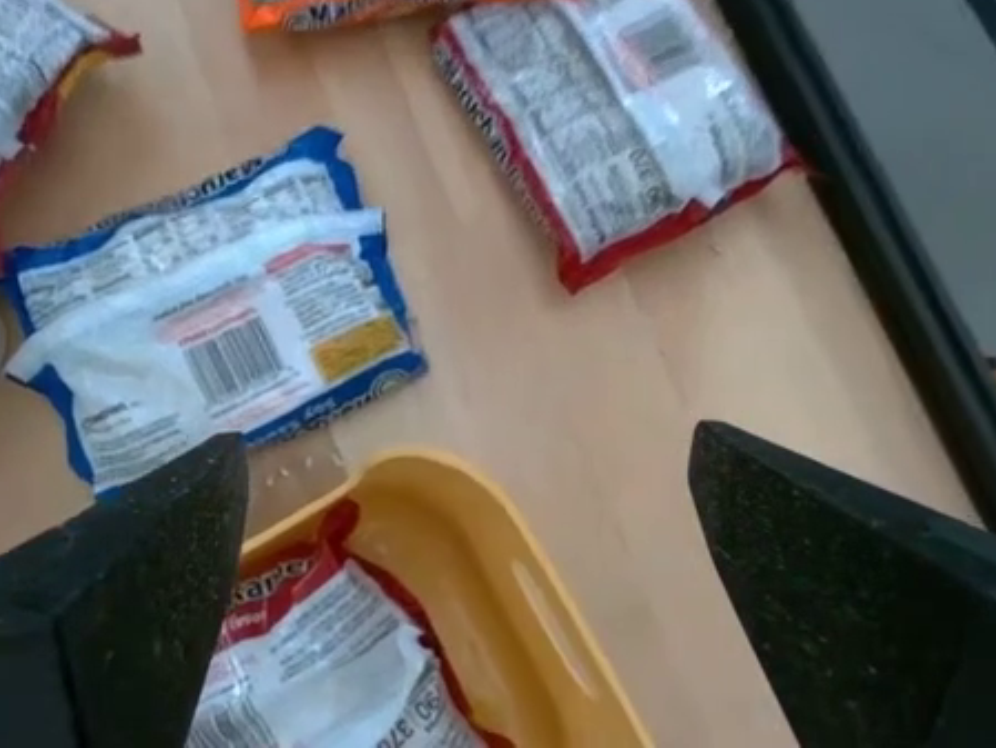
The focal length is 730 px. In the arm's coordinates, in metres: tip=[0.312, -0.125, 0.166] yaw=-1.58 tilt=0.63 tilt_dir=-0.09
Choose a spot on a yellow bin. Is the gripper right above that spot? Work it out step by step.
Yellow bin: pixel (440, 533)
Where the gripper would land: (401, 515)
Offset right in the image ≈ 0.015 m
Offset up in the image ≈ -0.007 m
Image right, in the arm's axes = (cos(yaw), sin(yaw)) = (cos(-1.58), sin(-1.58)) = (-0.009, -1.000)
Image up, in the arm's axes = (-sin(yaw), cos(yaw)) = (1.000, -0.009)
Move = offset right · image right + offset up · image up = 0.015 · (-0.009, -1.000) + (-0.007) · (1.000, -0.009) = (-0.007, -0.015) m
Target = tip + move = (0.312, -0.125) + (-0.007, -0.015) = (0.305, -0.140) m
Distance to move = √((-0.007)² + (-0.015)²) = 0.017 m
Lined up (within 0.02 m)? 0.017 < 0.02, so yes
